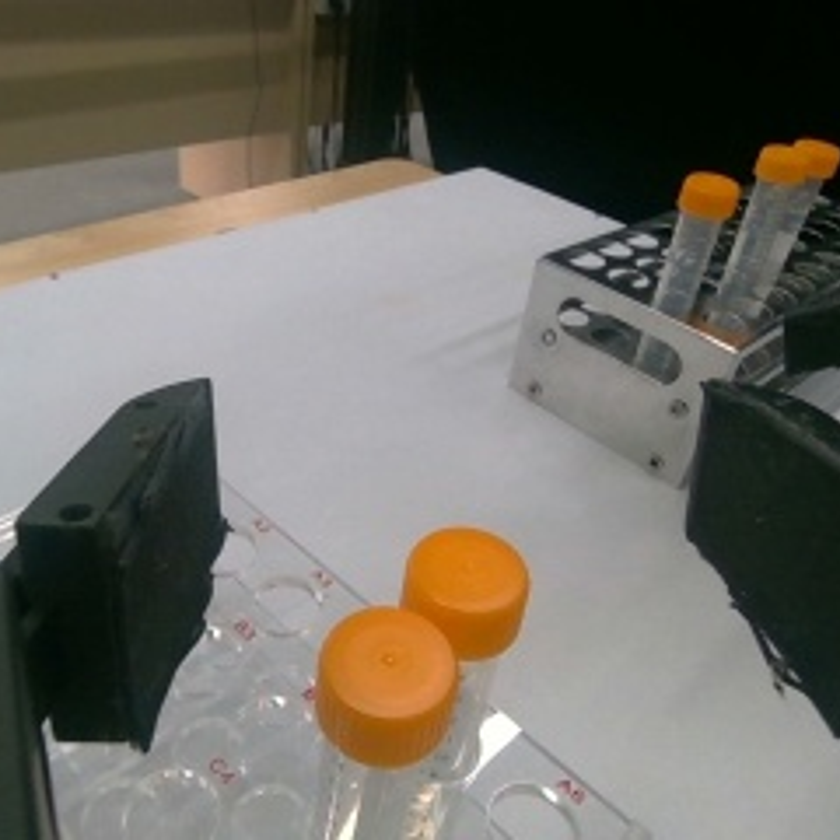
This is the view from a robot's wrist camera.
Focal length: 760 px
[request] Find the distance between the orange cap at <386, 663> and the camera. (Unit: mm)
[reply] 109 millimetres
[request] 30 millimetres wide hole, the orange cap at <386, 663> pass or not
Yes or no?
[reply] Yes
